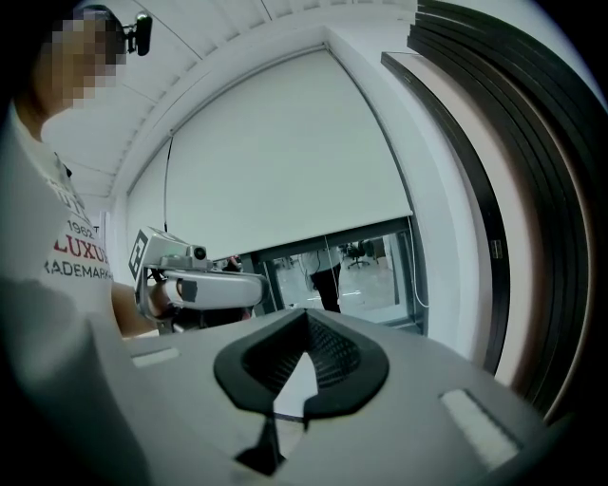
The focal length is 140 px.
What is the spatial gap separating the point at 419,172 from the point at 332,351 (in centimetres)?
59.4

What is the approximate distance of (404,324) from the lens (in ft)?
2.325

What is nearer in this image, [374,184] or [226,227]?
[374,184]

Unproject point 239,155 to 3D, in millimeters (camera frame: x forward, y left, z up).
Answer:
(728, 388, 506)

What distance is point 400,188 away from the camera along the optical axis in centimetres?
56.2

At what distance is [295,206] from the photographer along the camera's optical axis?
2.166 feet

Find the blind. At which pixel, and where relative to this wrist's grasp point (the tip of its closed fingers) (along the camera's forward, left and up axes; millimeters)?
(286,162), offset (563, 92, 450)

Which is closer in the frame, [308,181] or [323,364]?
[323,364]

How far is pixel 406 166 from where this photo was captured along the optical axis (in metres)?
0.479

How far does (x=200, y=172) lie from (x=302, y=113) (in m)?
0.749

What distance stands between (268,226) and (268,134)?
53.0 cm

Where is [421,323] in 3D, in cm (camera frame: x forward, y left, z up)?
(58.4, -61.1, -43.5)

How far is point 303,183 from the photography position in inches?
25.67

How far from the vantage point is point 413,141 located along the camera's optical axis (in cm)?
36.5

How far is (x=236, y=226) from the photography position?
735mm

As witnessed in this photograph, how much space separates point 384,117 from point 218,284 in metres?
0.810

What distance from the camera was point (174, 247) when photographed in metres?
0.145
